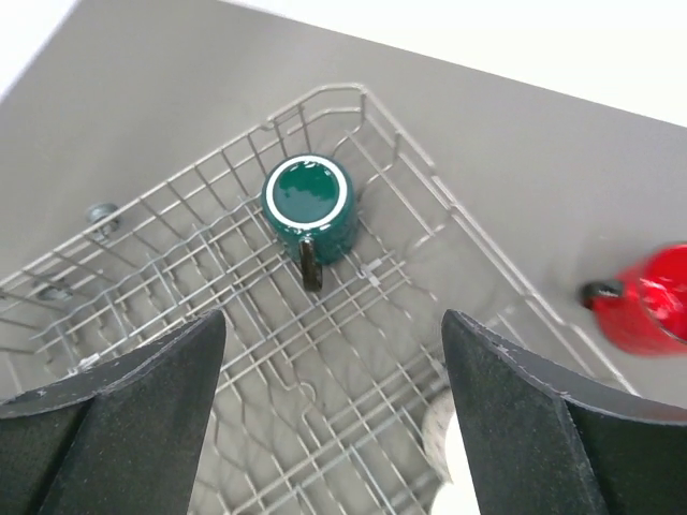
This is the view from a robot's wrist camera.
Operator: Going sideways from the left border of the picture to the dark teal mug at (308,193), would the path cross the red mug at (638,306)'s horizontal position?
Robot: no
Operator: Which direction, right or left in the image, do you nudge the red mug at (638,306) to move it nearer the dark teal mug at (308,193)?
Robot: left
